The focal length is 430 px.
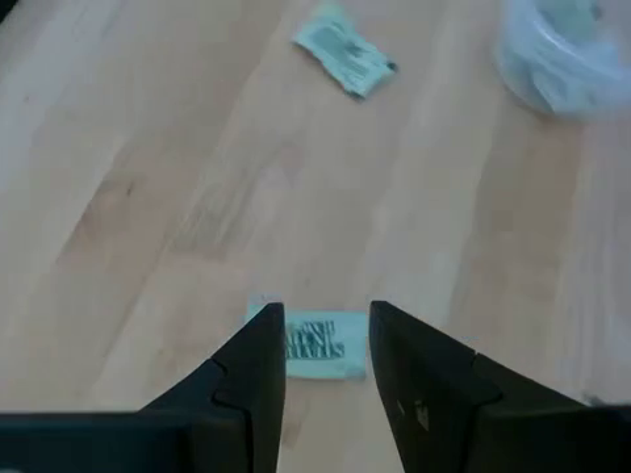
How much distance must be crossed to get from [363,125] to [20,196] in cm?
18.2

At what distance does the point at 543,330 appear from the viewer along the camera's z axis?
8.06 inches

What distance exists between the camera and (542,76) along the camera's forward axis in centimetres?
24.9

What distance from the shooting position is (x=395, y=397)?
89 mm

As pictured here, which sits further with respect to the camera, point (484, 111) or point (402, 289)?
point (484, 111)

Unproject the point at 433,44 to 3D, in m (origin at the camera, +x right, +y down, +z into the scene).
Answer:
(0.069, -0.113, 0.256)

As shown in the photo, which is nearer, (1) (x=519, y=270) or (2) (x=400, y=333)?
(2) (x=400, y=333)

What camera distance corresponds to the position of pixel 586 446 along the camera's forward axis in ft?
0.14

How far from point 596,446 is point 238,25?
0.867 feet

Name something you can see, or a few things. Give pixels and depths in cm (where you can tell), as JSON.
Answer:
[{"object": "pale packet", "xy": [314, 347], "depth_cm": 18.9}, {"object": "clear cup", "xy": [597, 54]}]

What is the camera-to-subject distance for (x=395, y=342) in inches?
3.45

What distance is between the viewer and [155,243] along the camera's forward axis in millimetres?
202

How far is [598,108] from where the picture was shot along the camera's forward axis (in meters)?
0.25

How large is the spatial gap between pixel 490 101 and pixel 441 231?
0.283 feet

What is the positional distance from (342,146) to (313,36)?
73 mm

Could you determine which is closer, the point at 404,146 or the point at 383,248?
the point at 383,248

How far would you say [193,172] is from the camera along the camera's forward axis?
216 mm

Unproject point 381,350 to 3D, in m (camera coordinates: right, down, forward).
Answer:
(0.015, 0.026, 0.096)
